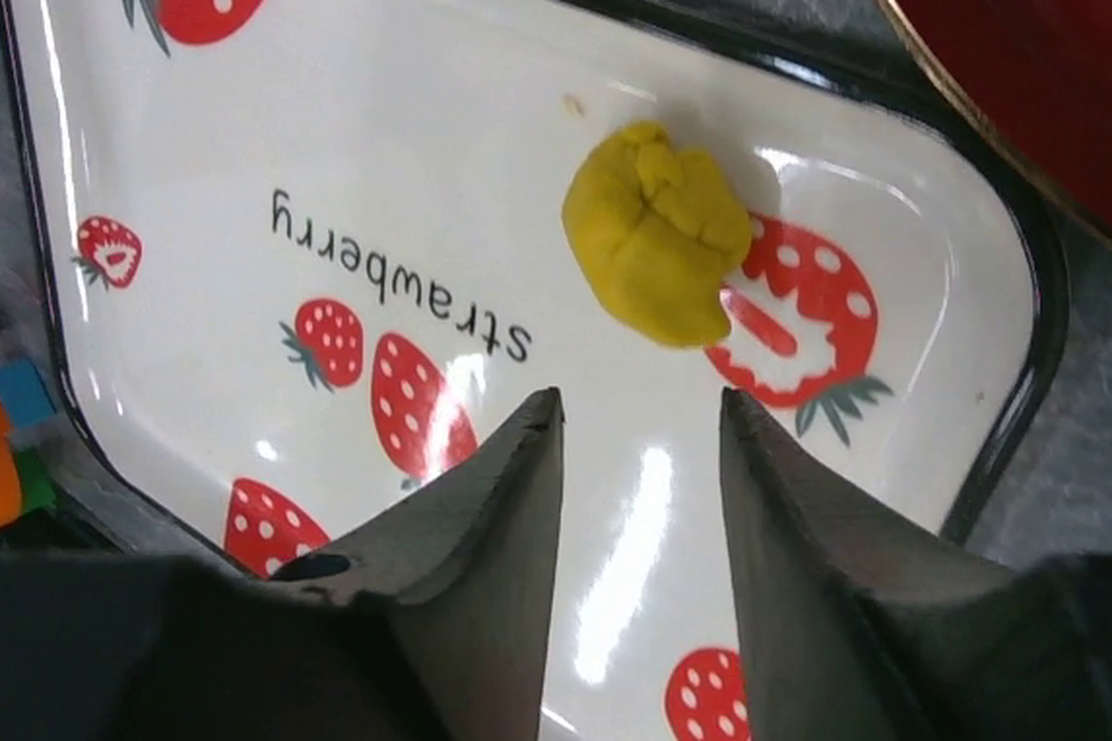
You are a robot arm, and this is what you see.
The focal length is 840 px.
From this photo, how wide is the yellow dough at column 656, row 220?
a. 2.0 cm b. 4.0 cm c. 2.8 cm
b.
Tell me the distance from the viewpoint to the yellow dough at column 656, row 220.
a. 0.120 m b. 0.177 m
b.
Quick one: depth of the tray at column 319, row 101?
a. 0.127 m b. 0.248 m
b.
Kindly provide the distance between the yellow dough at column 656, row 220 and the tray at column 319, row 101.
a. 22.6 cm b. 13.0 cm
b.
